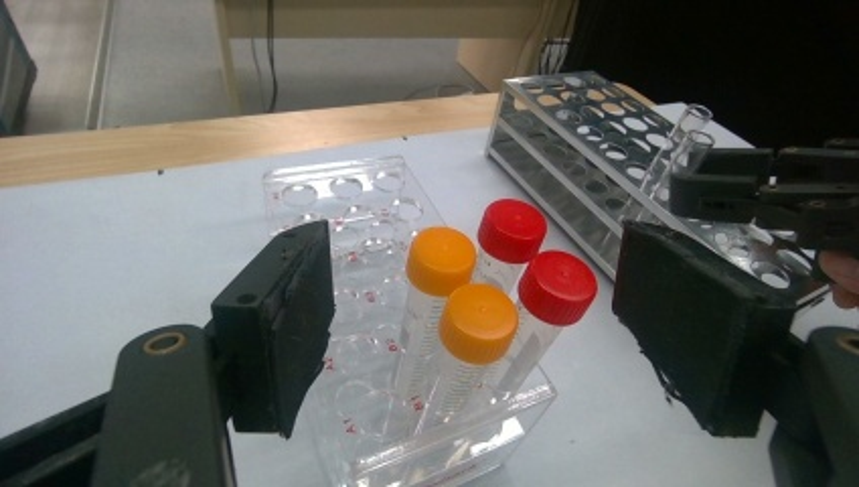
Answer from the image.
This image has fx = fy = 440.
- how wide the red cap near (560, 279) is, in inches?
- 0.8in
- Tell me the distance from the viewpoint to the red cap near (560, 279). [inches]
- 4.9in
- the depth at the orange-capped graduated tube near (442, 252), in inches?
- 5.3in
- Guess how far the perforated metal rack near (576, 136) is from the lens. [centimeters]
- 30.3cm
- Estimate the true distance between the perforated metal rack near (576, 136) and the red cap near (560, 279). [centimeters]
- 20.7cm
